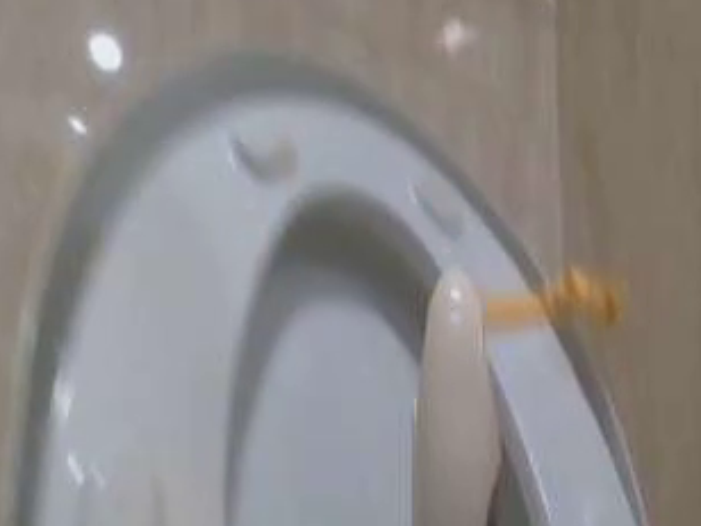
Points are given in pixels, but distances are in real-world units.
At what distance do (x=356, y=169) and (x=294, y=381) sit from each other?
11.9 centimetres

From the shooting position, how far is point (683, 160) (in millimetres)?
882

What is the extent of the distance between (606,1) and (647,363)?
414 mm

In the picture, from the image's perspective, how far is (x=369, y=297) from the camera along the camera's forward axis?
514mm

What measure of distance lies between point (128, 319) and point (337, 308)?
16.2 centimetres

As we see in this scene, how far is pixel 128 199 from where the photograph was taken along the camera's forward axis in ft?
1.35

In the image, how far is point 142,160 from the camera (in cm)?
43.5

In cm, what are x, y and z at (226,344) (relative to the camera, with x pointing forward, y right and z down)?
(39.0, -6.4, 3.3)

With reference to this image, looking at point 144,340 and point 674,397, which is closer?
point 144,340

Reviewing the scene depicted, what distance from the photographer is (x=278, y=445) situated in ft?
1.45

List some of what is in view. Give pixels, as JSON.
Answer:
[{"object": "toilet brush", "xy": [451, 479]}]

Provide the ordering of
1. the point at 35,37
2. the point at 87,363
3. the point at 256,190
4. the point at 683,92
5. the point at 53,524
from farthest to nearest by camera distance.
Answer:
the point at 683,92 > the point at 35,37 > the point at 256,190 > the point at 87,363 > the point at 53,524

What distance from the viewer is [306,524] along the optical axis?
0.43 meters

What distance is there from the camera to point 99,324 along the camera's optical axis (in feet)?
1.19

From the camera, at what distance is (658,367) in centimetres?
85.5

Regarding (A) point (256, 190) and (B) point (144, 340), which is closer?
(B) point (144, 340)

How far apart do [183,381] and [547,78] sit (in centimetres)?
84.7

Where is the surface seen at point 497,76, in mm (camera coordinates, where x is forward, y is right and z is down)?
(1035, 205, -194)
